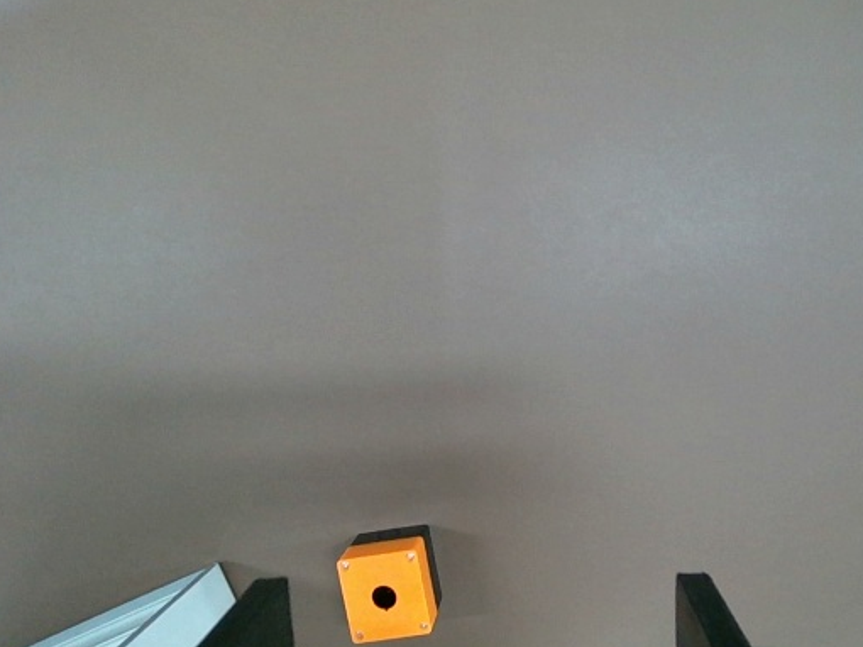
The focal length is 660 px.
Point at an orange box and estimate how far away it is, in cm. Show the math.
Pixel: (390, 580)
Opposite edges: (381, 530), (397, 638)
Size in the image = √((397 - 381)² + (638 - 530)²) = 109 px
Physical size ≈ 9.7 cm
Depth = focal length × physical size / size in the image = 660 × 9.7 / 109 = 58.7 cm
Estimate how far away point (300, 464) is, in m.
0.63
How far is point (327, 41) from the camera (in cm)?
58.6
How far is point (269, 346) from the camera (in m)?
0.62
